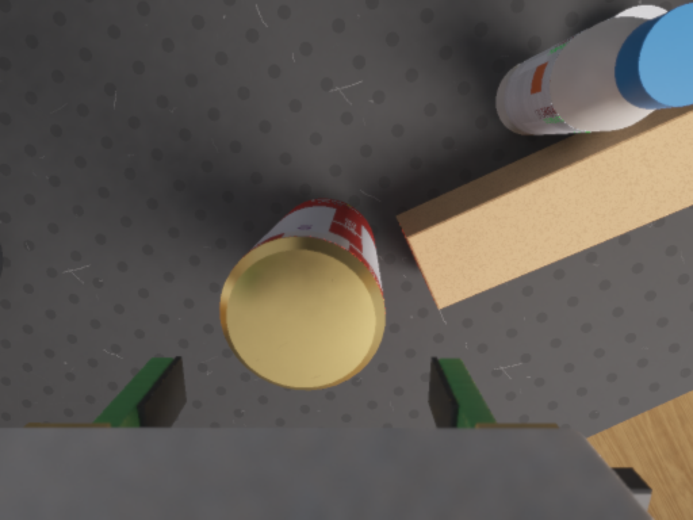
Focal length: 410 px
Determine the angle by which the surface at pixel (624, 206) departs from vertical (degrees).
about 90°
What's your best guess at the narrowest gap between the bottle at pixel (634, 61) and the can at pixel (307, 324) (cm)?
about 10.2 cm
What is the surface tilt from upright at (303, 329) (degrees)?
about 90°
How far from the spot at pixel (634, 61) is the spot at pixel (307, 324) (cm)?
about 14.3 cm
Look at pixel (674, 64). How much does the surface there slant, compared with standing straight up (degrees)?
about 90°
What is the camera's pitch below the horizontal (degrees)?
about 74°
